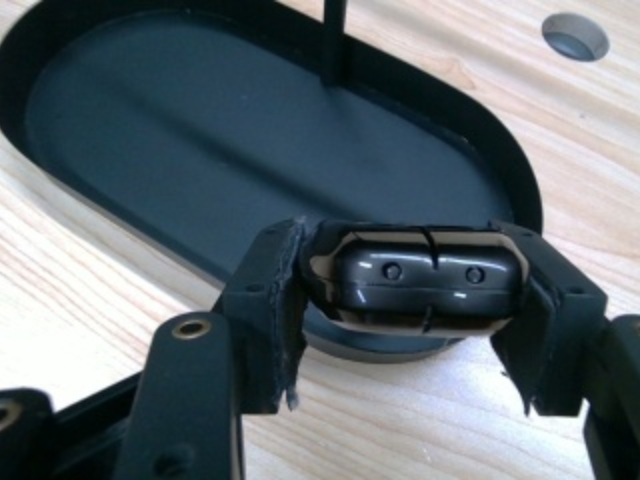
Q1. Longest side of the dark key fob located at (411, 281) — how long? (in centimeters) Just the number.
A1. 4.1

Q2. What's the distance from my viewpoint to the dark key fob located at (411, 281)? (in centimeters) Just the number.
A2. 8.0

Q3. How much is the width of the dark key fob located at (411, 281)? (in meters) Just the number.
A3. 0.020

